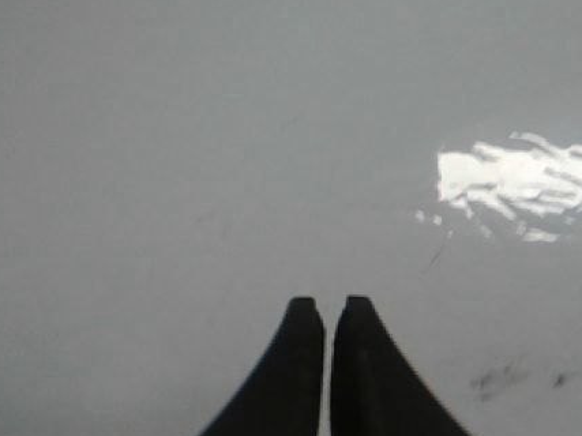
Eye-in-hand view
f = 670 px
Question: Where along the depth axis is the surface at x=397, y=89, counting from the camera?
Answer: Estimated at 0.34 metres.

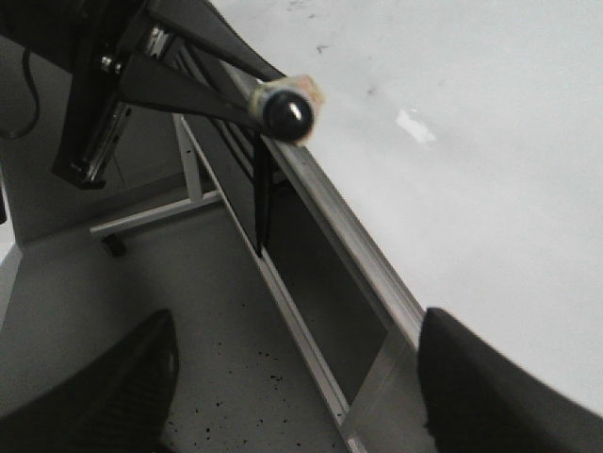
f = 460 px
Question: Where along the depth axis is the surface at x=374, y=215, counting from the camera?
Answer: Estimated at 0.32 metres.

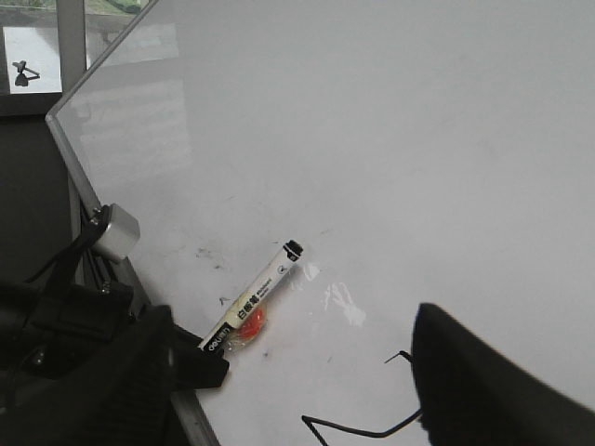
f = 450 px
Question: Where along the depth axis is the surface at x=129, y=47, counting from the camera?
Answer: Estimated at 0.71 metres.

